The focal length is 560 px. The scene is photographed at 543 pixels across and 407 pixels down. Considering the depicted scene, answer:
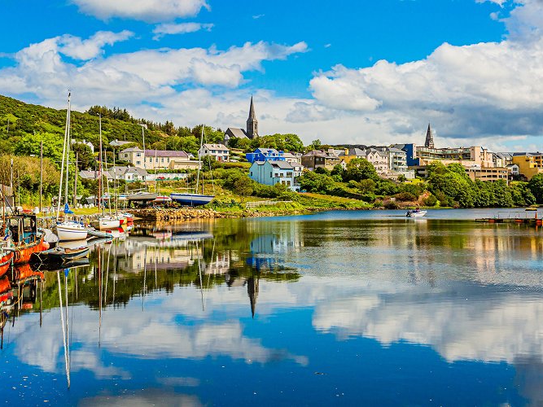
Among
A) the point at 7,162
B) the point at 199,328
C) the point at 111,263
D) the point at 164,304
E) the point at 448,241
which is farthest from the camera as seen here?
the point at 7,162

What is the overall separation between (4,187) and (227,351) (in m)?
50.3

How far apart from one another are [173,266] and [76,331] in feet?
54.3

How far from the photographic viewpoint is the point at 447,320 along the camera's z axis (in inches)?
794

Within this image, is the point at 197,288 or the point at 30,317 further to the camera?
the point at 197,288

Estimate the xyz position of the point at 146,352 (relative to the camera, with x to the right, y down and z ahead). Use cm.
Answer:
(-375, 448, 1690)

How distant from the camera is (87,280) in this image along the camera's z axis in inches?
1169

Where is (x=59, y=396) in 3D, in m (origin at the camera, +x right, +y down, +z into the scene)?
(-5.11, 4.65, 13.50)

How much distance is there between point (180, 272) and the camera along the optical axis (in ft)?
109

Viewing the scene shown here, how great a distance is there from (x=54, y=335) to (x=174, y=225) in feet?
195

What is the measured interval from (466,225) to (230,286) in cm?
5719

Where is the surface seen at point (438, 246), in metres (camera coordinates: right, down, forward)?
(14.26, 3.65, 47.68)

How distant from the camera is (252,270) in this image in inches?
1321

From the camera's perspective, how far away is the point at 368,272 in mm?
32791

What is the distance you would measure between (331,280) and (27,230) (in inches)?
897

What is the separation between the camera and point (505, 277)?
2977 centimetres

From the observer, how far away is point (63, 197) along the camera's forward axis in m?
77.0

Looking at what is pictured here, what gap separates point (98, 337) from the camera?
1854cm

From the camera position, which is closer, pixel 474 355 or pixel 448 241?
pixel 474 355

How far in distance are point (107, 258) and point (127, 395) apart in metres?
27.0

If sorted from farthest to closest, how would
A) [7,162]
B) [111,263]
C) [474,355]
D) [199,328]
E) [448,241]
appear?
[7,162] > [448,241] > [111,263] > [199,328] > [474,355]

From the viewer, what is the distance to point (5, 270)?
2940 centimetres
